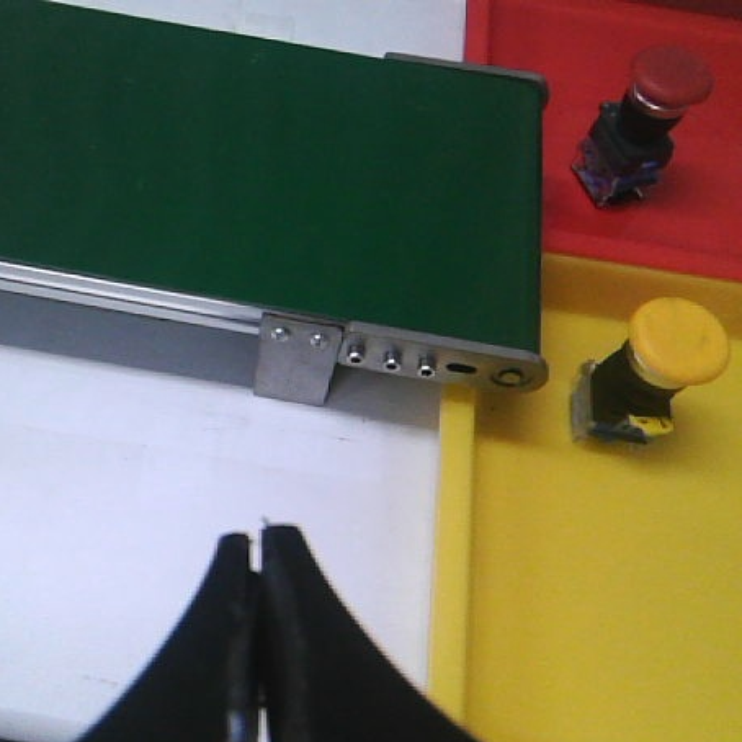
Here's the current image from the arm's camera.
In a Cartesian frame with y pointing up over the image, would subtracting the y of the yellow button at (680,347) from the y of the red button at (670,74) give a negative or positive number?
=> positive
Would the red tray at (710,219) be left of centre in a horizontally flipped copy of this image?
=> yes
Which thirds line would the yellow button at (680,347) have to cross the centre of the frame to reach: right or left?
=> left
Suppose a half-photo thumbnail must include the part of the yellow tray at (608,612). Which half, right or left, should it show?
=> right
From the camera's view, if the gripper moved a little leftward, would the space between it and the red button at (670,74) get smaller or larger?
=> larger
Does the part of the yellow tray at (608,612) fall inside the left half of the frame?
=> no
